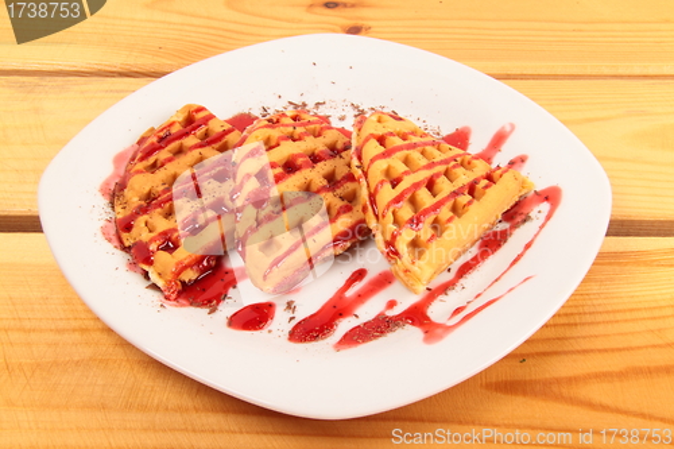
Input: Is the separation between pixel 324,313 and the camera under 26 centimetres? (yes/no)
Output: No
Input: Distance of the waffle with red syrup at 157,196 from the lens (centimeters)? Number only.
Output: 45.5
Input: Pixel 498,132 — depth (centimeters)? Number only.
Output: 49.4
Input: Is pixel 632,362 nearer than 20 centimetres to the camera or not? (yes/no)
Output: No
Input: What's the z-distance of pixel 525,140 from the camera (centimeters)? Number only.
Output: 48.1
